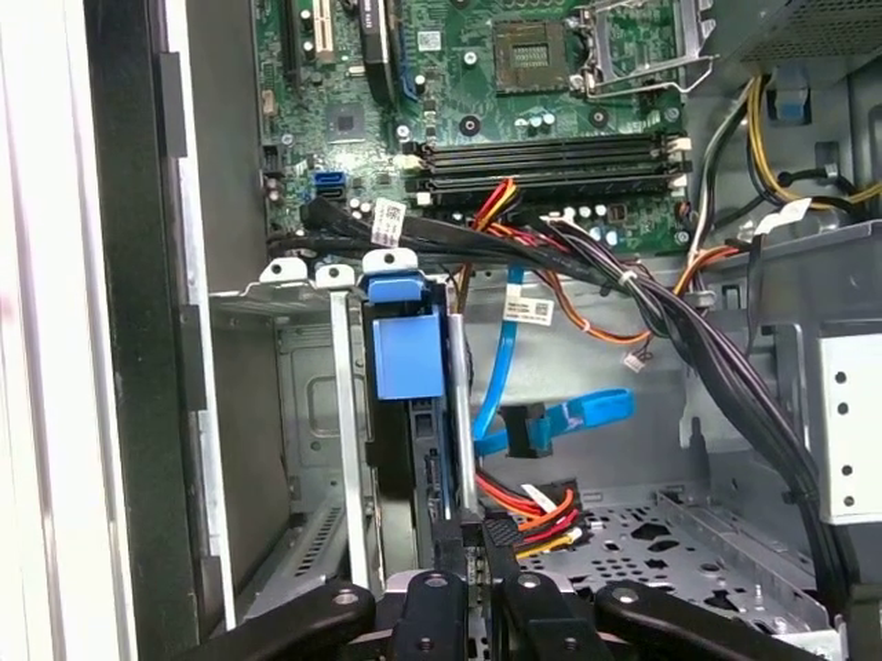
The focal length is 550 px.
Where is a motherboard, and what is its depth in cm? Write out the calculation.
Pixel: (411, 102)
Endpoints: (262, 127), (682, 127)
Size in pixels = 682 − 262 = 420 px
Actual size ≈ 24.2 cm
Depth = focal length × actual size / size in pixels = 550 × 24.2 / 420 = 31.7 cm
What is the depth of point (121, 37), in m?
0.156
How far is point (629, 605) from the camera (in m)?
0.104
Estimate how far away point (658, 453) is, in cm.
33.3
